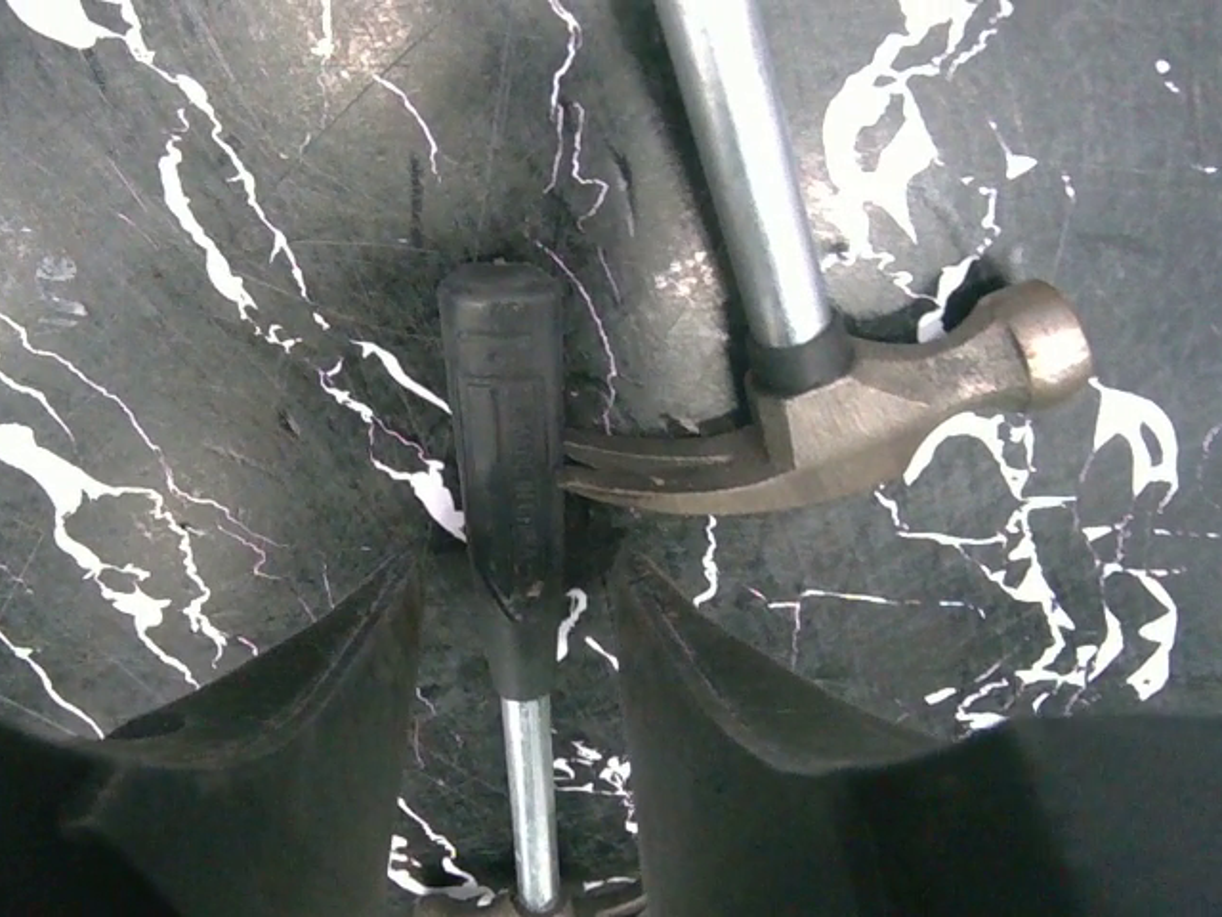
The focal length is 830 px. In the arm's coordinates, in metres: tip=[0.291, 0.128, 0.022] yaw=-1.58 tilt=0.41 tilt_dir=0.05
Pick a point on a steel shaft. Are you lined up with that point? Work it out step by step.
Steel shaft: pixel (531, 793)
Going straight down, the gripper lands at: (482, 564)
Gap right in the image ≈ 0.010 m
Gap up in the image ≈ -0.059 m
Image right, in the arm's axes = (cos(yaw), sin(yaw)) = (cos(-1.58), sin(-1.58)) = (-0.009, -1.000)
Image up, in the arm's axes = (-sin(yaw), cos(yaw)) = (1.000, -0.009)
Move = gap right × image right + gap up × image up = 0.010 × (-0.009, -1.000) + (-0.059) × (1.000, -0.009) = (-0.059, -0.009) m
Target = tip + move = (0.291, 0.128) + (-0.059, -0.009) = (0.232, 0.119) m
Distance to move = √((-0.059)² + (-0.009)²) = 0.060 m
Lined up (within 0.02 m)? 0.060 ≥ 0.02, so no
